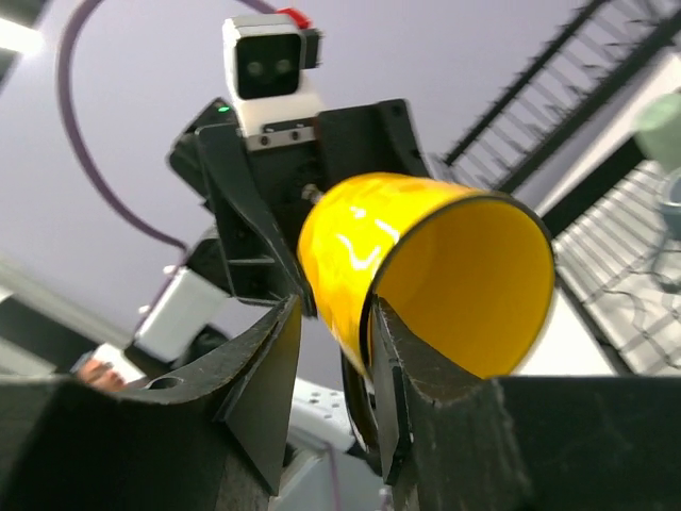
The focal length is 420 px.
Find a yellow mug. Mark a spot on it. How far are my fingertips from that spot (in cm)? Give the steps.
Where the fingertips would meet: at (333, 305), depth ~ 14.9 cm
Yellow mug: at (458, 256), depth ~ 20.2 cm
Forward = object depth - fingertip depth = 20.2 - 14.9 = 5.3 cm
Right of the fingertips ~ 5.8 cm
Down from the fingertips ~ -1.7 cm
Distance = sqrt(forward**2 + right**2 + down**2) = sqrt(5.3**2 + 5.8**2 + (-1.7)**2) = 8.0 cm
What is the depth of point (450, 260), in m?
0.206
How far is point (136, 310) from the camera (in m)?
0.770
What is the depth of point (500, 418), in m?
0.034
